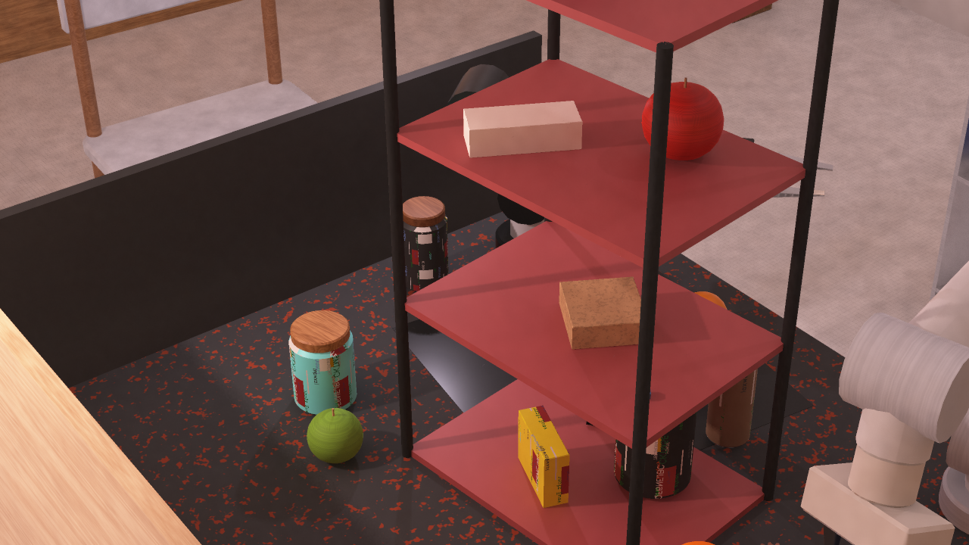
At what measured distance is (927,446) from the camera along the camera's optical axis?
4.465 feet

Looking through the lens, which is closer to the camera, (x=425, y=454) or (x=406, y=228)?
(x=425, y=454)

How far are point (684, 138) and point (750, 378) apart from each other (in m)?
0.402

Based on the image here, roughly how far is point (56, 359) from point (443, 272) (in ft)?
1.733

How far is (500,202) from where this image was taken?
210.5cm

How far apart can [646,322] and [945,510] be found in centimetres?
54.0

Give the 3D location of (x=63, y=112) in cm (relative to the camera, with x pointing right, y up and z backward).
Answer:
(-107.9, 41.0, -391.3)

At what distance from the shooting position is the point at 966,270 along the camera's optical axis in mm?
1435

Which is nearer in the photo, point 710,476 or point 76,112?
point 710,476

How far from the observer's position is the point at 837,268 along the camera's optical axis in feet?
10.811

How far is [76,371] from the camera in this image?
2.049 m

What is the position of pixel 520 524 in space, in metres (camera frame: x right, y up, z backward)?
(0.040, -0.283, -1.712)

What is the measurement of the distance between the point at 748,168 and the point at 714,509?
1.412ft

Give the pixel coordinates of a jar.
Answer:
(425, 241)

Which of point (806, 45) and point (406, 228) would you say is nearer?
point (406, 228)

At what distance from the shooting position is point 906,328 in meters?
1.358

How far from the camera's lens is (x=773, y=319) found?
2051 millimetres

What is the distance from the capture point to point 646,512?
5.664ft
